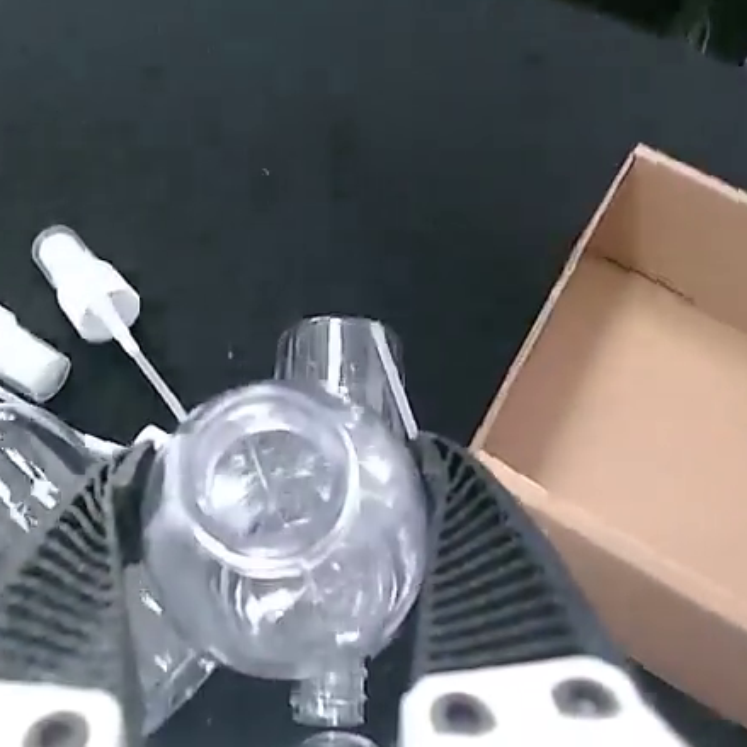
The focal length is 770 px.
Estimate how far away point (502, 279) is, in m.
0.29
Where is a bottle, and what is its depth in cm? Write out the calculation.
Position in the image: (286, 524)
Endpoints: (227, 664), (341, 400)
Size in the image = √((341 − 227)² + (664 − 400)²) = 288 px
Real size ≈ 4.2 cm
Distance = focal length × real size ÷ size in the image = 770 × 4.2 ÷ 288 = 11.2 cm
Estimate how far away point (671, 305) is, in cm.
29.3
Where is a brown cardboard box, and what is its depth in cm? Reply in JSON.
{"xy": [679, 422], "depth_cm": 26.7}
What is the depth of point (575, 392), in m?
0.27
